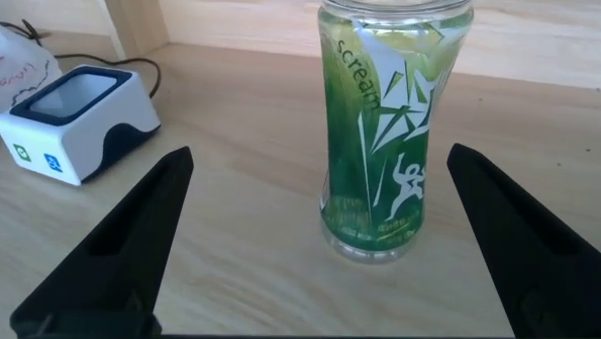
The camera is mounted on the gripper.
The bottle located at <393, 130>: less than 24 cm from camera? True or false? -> True
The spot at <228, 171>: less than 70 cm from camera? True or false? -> True
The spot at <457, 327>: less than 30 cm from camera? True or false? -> True
